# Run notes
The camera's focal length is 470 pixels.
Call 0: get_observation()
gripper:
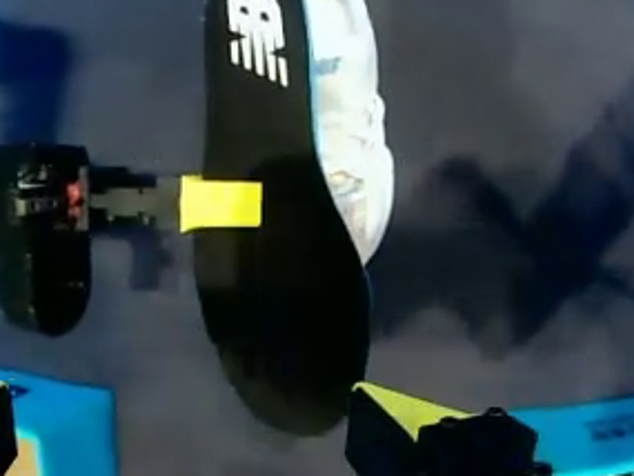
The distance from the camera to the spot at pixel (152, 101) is 45 cm.
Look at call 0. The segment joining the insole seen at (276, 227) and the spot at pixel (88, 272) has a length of 13 cm.
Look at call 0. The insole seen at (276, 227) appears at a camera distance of 23 cm.
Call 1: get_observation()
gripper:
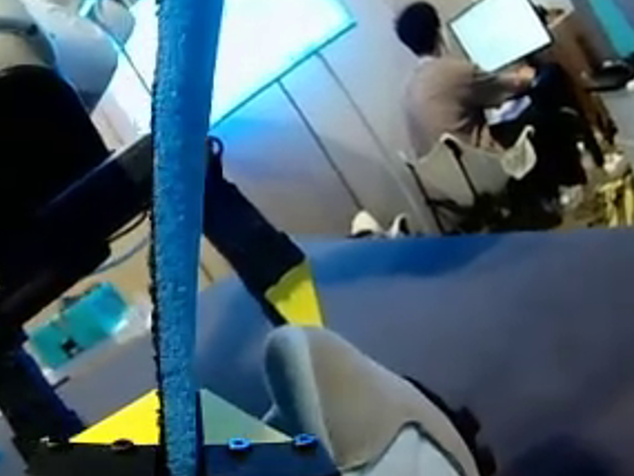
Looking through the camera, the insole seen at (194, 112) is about 7 cm away.
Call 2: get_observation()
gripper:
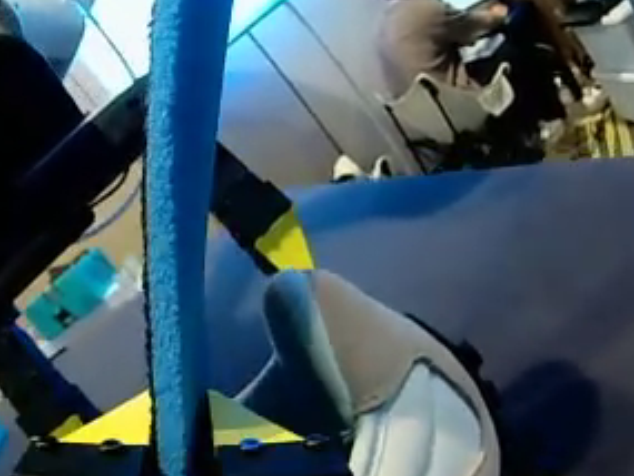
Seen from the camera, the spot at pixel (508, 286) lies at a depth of 26 cm.
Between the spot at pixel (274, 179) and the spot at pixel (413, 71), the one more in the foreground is the spot at pixel (413, 71).
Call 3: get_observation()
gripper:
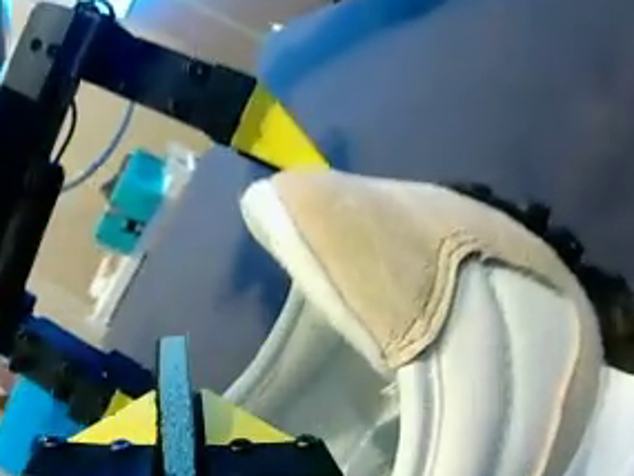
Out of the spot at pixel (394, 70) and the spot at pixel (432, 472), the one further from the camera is the spot at pixel (394, 70).
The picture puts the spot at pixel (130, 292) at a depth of 92 cm.
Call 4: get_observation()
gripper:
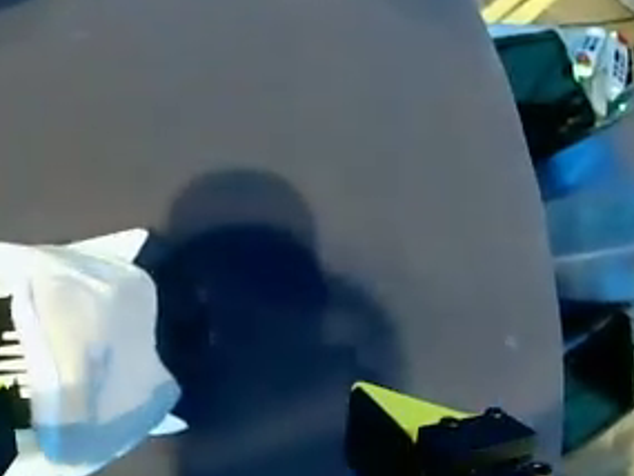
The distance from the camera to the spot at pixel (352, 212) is 23 cm.
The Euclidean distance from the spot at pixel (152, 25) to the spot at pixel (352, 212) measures 14 cm.
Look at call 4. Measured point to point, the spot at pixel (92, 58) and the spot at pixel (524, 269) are 26 cm apart.
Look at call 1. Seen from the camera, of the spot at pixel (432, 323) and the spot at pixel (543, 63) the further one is the spot at pixel (543, 63).
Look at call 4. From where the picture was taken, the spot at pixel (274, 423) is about 21 cm away.
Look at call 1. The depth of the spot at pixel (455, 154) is 185 cm.
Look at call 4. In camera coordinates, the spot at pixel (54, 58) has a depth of 21 cm.
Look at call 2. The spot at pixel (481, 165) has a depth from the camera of 213 cm.
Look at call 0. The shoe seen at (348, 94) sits 31 cm from the camera.
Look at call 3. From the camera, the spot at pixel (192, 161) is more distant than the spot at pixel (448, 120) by 157 cm.
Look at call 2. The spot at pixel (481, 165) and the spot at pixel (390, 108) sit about 52 cm from each other.
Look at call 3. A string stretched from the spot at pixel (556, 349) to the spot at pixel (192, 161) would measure 187 cm.
